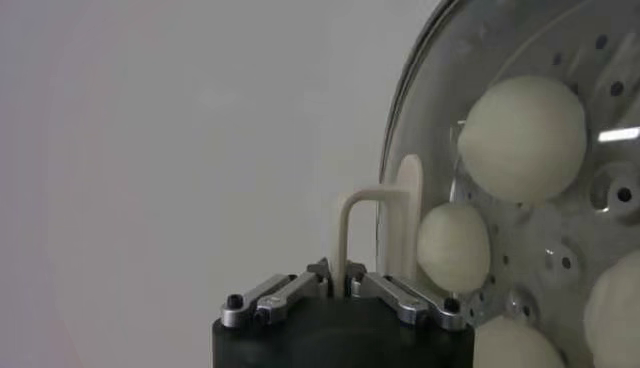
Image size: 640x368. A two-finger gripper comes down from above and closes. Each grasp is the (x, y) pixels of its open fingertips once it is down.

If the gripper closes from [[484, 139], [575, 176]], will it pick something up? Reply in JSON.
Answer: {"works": true}

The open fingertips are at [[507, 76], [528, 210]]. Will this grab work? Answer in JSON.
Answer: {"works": true}

